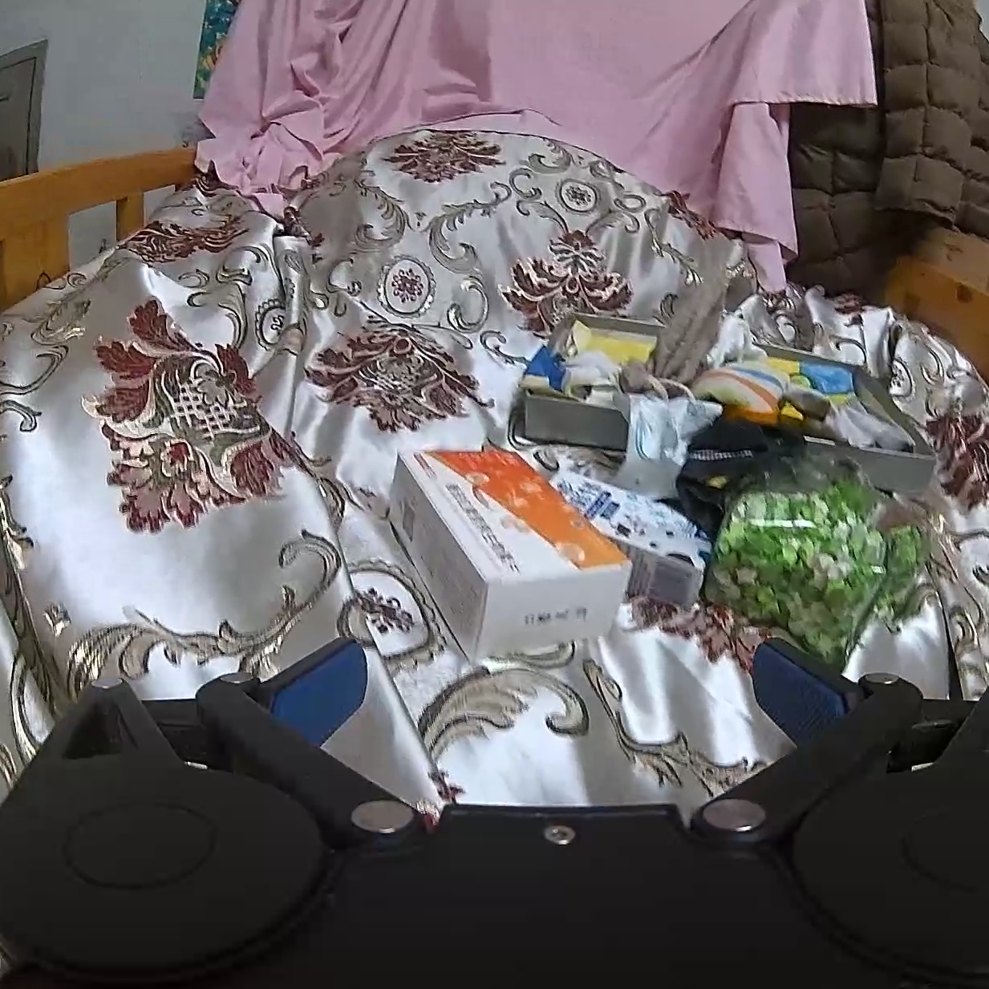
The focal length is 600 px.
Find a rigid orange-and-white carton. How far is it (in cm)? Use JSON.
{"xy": [505, 544], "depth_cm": 26.8}
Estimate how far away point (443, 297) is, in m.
0.631
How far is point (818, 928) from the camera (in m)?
0.042
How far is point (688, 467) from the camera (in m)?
0.368
